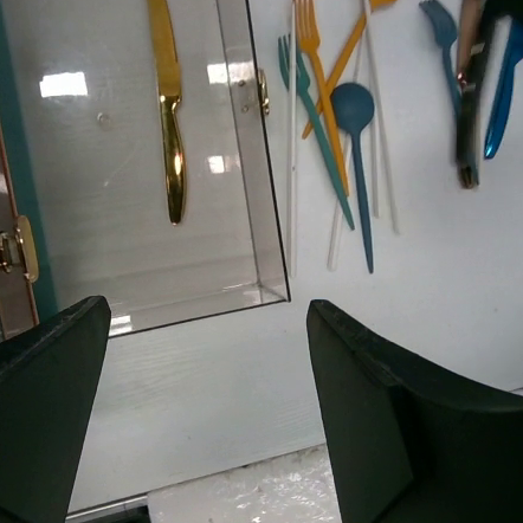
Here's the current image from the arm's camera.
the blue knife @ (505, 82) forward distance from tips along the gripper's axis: 33.0 cm
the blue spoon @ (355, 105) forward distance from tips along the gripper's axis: 27.8 cm
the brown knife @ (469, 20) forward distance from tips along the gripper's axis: 36.2 cm
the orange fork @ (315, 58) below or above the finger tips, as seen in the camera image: above
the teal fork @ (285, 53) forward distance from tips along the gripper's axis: 30.7 cm
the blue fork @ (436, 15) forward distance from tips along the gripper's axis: 35.0 cm
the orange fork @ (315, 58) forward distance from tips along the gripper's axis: 30.6 cm
